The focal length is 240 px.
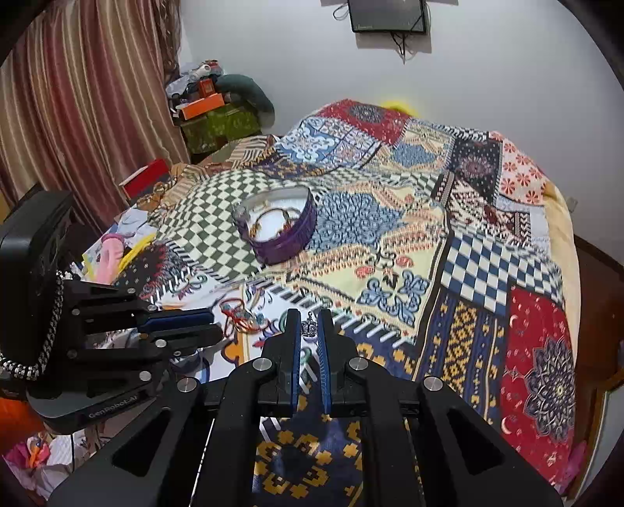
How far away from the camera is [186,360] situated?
15.5 centimetres

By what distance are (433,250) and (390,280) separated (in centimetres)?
6.3

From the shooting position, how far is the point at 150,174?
3.388 ft

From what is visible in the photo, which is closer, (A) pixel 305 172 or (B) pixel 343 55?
(A) pixel 305 172

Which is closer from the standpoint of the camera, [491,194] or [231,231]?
[231,231]

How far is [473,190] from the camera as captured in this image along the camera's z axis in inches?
13.48

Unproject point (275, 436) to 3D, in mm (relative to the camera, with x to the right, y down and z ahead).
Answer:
(-16, 101, 110)

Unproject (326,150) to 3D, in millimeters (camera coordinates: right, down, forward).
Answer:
(53, -247, 516)

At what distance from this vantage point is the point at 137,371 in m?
0.099

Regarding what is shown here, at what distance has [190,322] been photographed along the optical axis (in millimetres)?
159

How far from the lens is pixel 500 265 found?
20.4 cm

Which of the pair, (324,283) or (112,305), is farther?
(324,283)

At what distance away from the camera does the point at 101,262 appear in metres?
0.585

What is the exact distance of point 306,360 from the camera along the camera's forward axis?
15.2 cm

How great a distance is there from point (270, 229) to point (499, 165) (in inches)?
22.58

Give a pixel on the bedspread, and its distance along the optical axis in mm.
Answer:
(429, 234), 219 mm

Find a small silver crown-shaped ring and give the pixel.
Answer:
(309, 327)

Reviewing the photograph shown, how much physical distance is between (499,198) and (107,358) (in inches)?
25.49

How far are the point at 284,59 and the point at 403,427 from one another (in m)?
1.763
